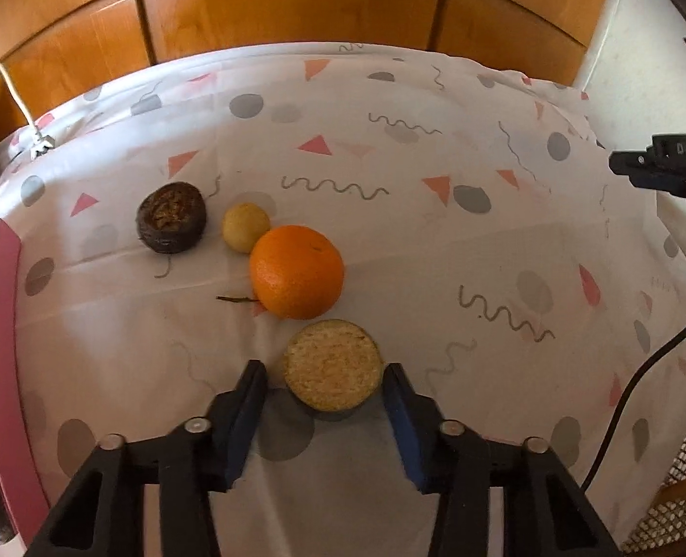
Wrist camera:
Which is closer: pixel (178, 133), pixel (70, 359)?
Pixel (70, 359)

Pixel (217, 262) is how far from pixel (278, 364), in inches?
2.5 in

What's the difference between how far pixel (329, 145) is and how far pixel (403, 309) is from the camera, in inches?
2.6 in

